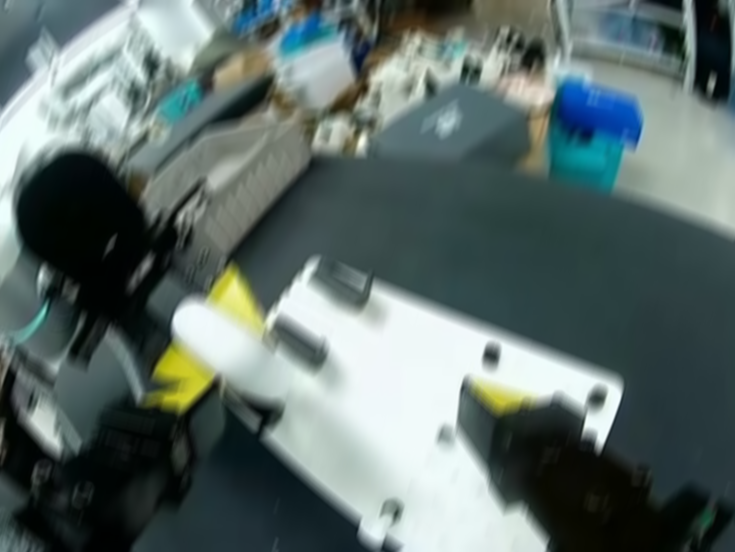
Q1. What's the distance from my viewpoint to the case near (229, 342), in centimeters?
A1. 11.1

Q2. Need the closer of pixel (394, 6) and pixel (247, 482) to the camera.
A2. pixel (247, 482)

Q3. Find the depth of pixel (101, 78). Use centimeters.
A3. 117.3

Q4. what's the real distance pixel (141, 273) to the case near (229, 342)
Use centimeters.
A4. 9.4

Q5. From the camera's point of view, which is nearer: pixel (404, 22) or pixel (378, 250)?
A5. pixel (378, 250)

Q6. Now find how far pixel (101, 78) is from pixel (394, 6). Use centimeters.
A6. 302.3

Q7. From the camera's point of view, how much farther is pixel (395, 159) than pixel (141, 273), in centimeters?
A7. 24.1

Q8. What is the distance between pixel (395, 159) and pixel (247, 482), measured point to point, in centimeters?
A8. 39.4

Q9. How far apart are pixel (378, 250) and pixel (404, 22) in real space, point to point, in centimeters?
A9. 286.1

